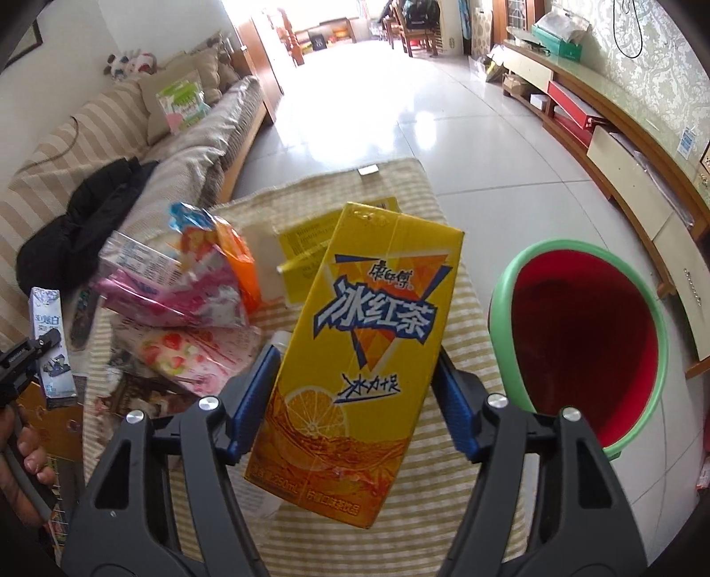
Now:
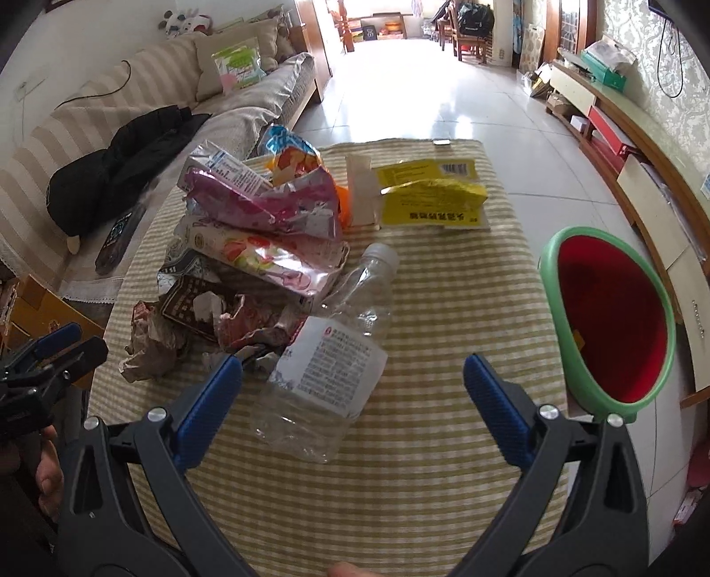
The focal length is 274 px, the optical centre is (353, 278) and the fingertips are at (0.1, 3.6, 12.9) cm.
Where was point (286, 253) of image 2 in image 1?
[197, 351]
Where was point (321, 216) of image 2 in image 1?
[225, 304]
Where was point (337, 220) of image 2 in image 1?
[243, 304]
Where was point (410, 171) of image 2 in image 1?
[317, 230]
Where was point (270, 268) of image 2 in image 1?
[181, 374]
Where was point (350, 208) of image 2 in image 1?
[259, 285]
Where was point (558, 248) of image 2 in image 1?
[517, 276]
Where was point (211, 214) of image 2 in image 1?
[128, 317]
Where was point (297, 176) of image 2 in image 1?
[199, 261]
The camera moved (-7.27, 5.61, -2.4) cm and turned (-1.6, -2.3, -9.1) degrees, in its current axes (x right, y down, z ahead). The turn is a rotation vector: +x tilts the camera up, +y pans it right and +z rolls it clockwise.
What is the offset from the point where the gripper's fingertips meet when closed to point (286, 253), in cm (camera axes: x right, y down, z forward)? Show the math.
Match in image 1: (197, 351)
Lens distortion: too large to triangulate
Estimated depth: about 22.6 cm
Right of the camera: about -5.6 cm
Down from the camera: about -2.2 cm
From the fingertips = (right, down, depth) - fingertips = (-5.6, -2.2, 22.6) - (0.1, 3.6, 12.9) = (-5.7, -5.8, 9.7) cm
Between the fingers? no
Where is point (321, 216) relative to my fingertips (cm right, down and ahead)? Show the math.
Match in image 1: (225, 304)
Lens distortion: too large to triangulate
Estimated depth: about 24.3 cm
Right of the camera = (x - centre x) * depth / focal length = (321 - 353) * 24.3 / 274 = -2.8 cm
Down from the camera = (y - centre y) * depth / focal length = (216 - 278) * 24.3 / 274 = -5.5 cm
From the fingertips = (right, down, depth) - fingertips = (-2.8, -5.5, 24.3) - (0.1, 3.6, 12.9) = (-2.9, -9.1, 11.4) cm
Between the fingers? no
